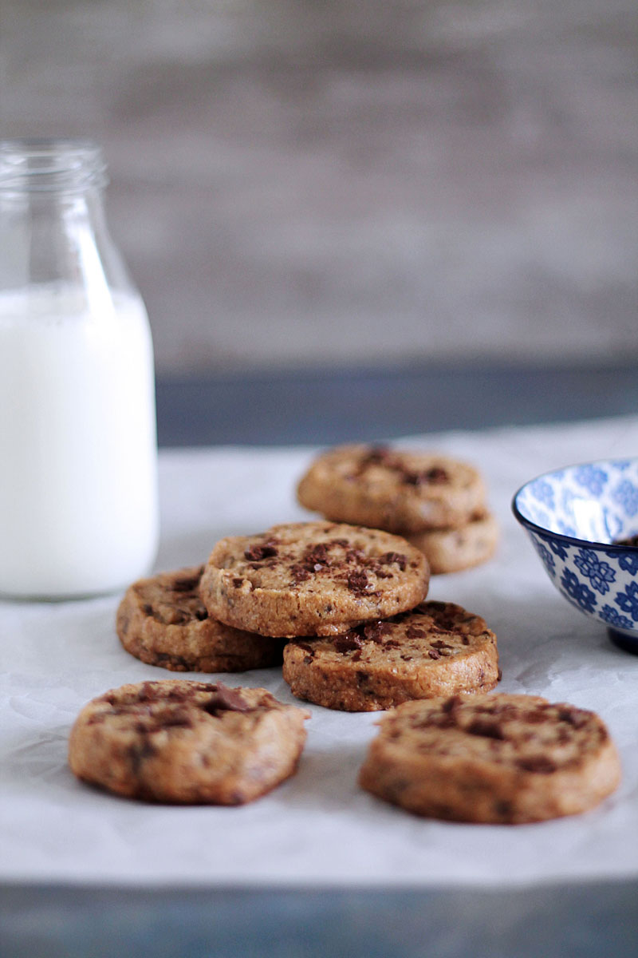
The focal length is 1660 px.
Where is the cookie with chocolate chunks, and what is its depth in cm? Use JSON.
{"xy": [490, 758], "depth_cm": 39.7}
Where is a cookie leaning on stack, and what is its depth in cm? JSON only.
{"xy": [312, 578], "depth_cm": 47.8}
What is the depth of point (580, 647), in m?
0.51
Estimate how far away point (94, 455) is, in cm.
54.4
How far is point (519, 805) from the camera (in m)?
0.39
